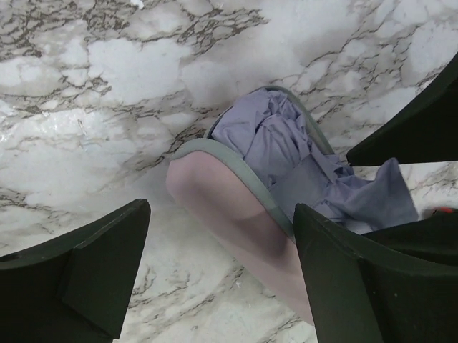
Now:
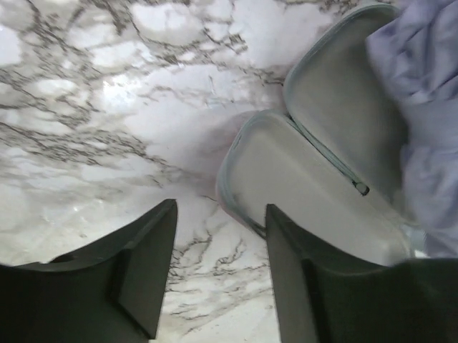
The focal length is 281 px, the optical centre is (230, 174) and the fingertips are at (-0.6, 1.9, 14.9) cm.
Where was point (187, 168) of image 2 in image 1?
[75, 210]
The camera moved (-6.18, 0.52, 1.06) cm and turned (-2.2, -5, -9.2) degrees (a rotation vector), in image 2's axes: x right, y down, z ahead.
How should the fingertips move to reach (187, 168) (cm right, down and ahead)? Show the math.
Same point in image 1: (75, 210)
Lens distortion: small
Without the rotation = (75, 210) rotated by (2.2, 5, 9.2) degrees = (103, 176)
Shift in x = 103 - 187 = -84 px
Pixels from centre = 103 - 230 = -127 px
Depth = (focal length * move right - pixels from centre * move ahead) / shift = (281 * (-6.18) - (-127) * 1.06) / (-84) = (-1736.58 - (-134.62)) / (-84) = -1601.96 / (-84) = 19.1 cm
Right of the camera = (x - centre x) * depth / focal length = (187 - 230) * 19.1 / 281 = -2.9 cm
Down from the camera = (y - centre y) * depth / focal length = (168 - 174) * 19.1 / 281 = -0.4 cm
From the fingertips = (right, down, depth) - fingertips = (-2.9, -0.4, 19.1) - (-0.6, 1.9, 14.9) = (-2.3, -2.3, 4.2) cm
Is that point where the fingertips would close? no
